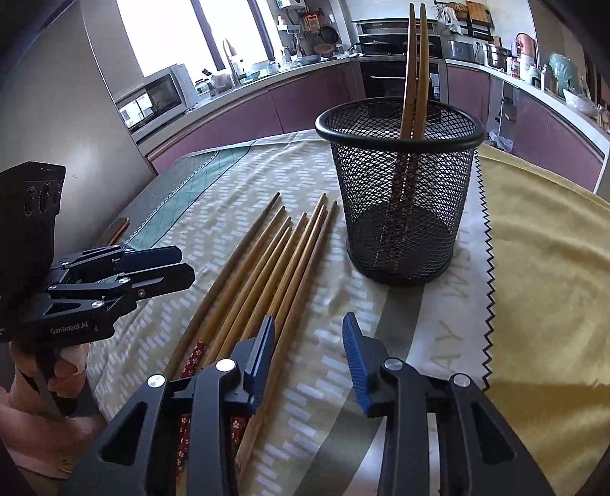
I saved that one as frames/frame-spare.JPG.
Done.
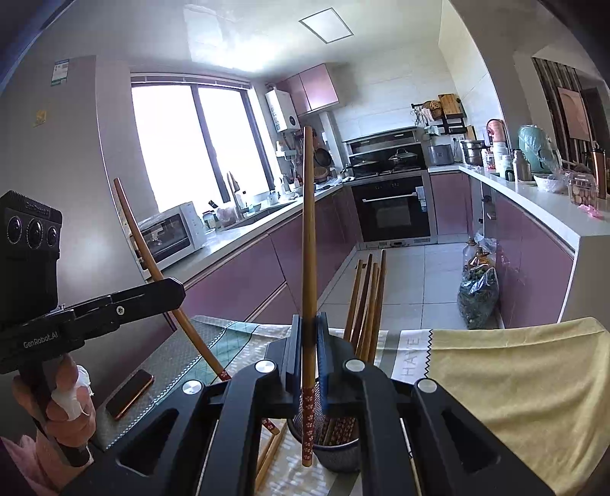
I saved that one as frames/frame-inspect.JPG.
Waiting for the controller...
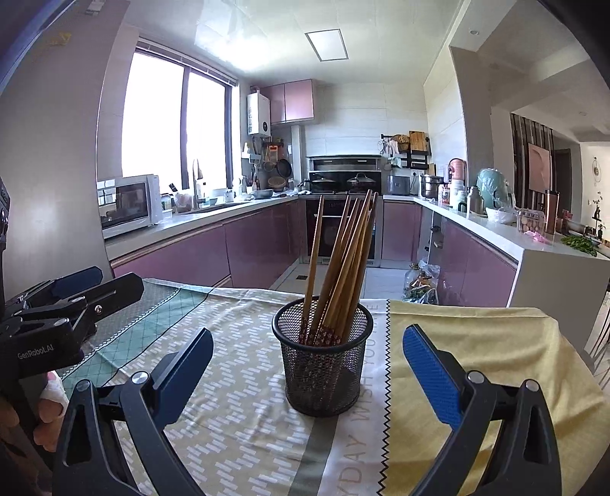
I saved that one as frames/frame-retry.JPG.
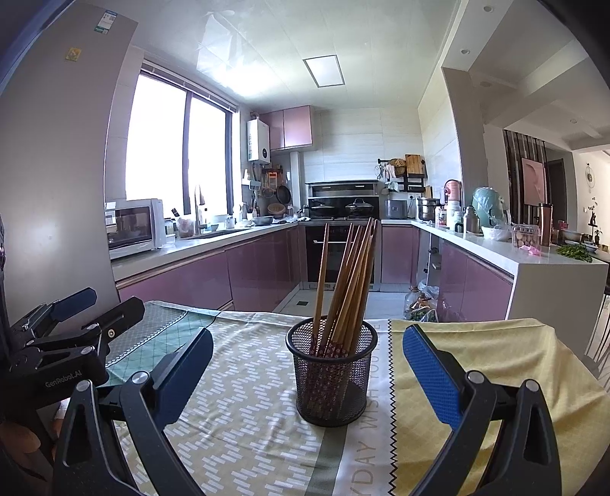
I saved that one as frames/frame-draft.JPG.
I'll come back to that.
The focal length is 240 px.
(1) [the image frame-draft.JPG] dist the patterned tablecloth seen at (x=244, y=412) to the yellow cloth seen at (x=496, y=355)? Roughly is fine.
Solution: 14 inches
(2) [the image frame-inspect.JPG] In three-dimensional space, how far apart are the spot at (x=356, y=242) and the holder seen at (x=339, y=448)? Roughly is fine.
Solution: 98 inches
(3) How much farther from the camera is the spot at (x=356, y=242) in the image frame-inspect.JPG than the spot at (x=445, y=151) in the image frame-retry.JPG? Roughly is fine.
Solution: 29 inches
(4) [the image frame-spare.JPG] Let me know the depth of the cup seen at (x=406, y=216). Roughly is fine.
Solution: 4 inches
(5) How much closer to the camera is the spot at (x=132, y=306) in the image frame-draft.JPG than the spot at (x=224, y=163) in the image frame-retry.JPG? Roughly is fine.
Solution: 84 inches
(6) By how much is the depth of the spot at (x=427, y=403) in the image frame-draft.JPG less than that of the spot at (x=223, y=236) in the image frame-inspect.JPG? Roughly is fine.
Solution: 42 inches
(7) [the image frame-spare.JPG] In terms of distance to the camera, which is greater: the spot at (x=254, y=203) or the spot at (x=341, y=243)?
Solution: the spot at (x=254, y=203)
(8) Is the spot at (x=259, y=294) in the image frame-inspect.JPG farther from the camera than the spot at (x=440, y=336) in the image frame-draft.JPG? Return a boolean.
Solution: true
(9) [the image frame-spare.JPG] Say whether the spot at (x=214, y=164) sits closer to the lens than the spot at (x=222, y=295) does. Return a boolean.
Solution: false
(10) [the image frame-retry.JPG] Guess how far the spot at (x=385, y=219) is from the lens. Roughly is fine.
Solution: 89 inches
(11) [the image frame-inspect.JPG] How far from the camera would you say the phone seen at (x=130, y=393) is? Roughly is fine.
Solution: 13 inches
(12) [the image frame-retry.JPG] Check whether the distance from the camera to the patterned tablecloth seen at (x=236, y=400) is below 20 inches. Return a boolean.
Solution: true
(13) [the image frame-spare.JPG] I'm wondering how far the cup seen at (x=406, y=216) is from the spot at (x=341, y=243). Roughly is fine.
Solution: 3 inches
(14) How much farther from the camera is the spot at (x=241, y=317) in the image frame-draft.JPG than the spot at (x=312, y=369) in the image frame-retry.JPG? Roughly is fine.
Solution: 11 inches
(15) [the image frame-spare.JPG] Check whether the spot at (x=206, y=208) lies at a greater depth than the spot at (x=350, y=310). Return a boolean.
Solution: true
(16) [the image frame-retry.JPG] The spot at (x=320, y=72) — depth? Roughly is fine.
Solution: 78 inches
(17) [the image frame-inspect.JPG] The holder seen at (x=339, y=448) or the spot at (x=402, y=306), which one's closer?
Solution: the holder seen at (x=339, y=448)
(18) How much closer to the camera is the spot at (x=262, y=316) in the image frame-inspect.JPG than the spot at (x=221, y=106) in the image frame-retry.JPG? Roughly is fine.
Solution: 31 inches
